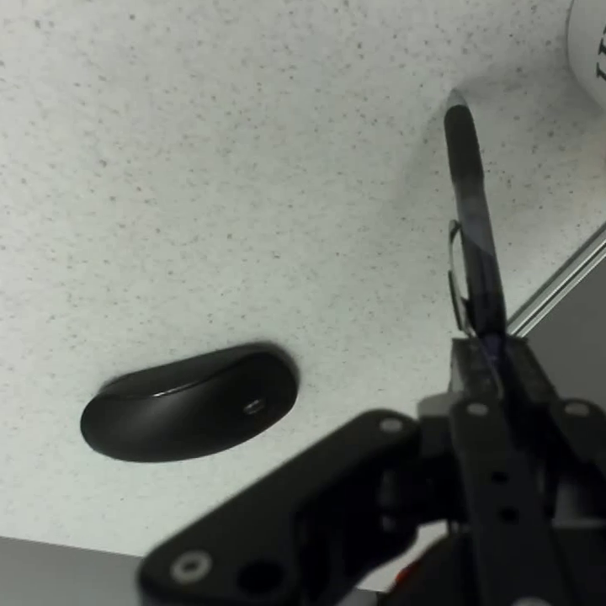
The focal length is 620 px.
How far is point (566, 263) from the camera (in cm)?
33.7
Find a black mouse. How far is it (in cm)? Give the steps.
Position in the image: (183, 409)
Edges: (83, 436), (297, 381)
Span in pixels = sqrt((297 - 83)**2 + (436 - 381)**2) = 221 px
Actual span ~ 11.5 cm
Depth = focal length * actual span / span in pixels = 620 * 11.5 / 221 = 32.3 cm
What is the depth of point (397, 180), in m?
0.281
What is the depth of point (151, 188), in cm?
25.9
